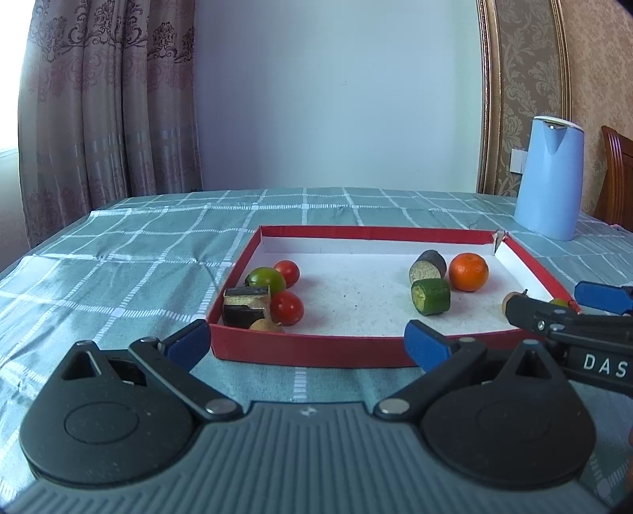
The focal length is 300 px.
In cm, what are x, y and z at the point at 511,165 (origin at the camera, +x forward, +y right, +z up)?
(87.4, 75.6, 31.6)

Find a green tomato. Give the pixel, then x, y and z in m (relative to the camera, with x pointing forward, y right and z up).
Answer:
(266, 278), at (0.248, -0.036, -0.024)

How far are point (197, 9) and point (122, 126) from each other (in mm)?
721

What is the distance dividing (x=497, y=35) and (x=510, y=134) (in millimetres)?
387

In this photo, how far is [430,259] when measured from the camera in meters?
0.268

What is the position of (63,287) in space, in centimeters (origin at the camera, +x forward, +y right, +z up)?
(26.8, -30.2, -4.6)

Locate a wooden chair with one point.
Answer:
(617, 182)

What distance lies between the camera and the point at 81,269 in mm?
310

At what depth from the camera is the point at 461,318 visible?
0.236 m

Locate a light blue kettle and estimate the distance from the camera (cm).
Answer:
[551,178], 40.0 cm

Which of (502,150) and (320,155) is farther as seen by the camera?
(320,155)

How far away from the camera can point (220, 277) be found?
308 millimetres

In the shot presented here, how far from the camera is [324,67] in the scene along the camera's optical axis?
101.5cm

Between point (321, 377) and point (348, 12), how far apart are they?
49.58 inches

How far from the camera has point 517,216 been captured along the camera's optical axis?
0.494m

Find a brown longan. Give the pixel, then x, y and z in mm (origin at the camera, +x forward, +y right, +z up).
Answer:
[266,325], at (199, -29, -52)

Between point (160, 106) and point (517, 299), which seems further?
point (160, 106)

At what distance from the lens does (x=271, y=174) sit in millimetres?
1249

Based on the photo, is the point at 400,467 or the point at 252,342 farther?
the point at 252,342

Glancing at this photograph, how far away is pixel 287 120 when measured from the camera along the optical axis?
3.732 feet

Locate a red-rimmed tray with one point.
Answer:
[309,350]

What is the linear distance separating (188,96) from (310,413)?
1431 mm
